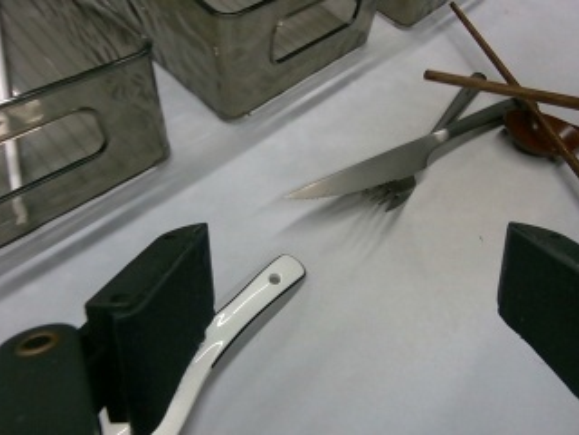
Tell me: point (523, 71) or point (198, 267), which is nearer the camera?
point (198, 267)

What margin of depth does point (160, 147) have over point (236, 347)?
1.5 inches

Estimate the camera's range to point (512, 345).
8.0 inches

How far is point (561, 53) away from point (236, 347)?
15.2 inches

Is point (500, 124) further away from the camera than point (561, 53)?
no

